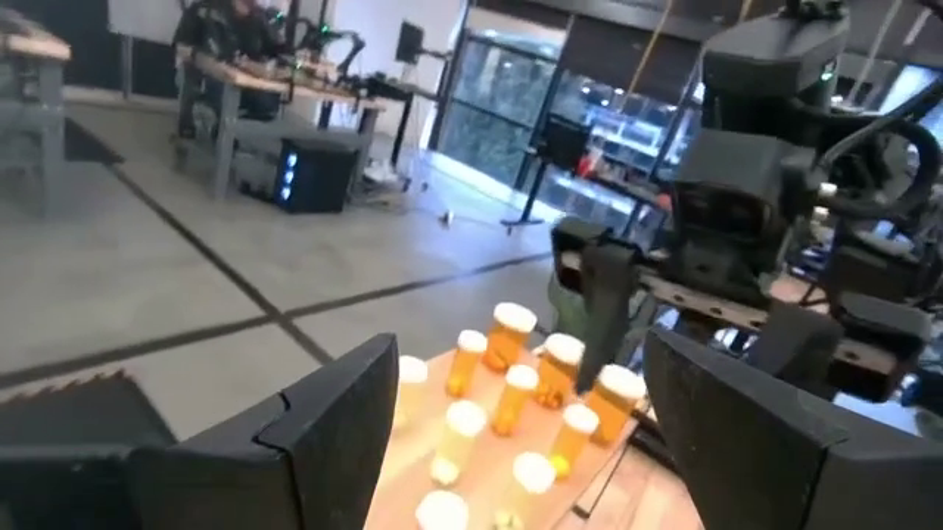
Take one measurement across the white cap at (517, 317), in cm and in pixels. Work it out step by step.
Actual size ~ 4.7 cm
Endpoints: (495, 306), (535, 326)
Size in pixels = sqrt((535 - 495)**2 + (326 - 306)**2) = 45 px
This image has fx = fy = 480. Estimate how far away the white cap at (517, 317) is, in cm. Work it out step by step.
Depth = focal length * actual size / size in pixels = 480 * 4.7 / 45 = 50.1 cm
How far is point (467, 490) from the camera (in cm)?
36.0
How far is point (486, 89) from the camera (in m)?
5.14
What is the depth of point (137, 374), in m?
1.67
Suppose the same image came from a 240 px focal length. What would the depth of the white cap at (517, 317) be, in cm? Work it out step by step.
Depth = focal length * actual size / size in pixels = 240 * 4.7 / 45 = 25.1 cm
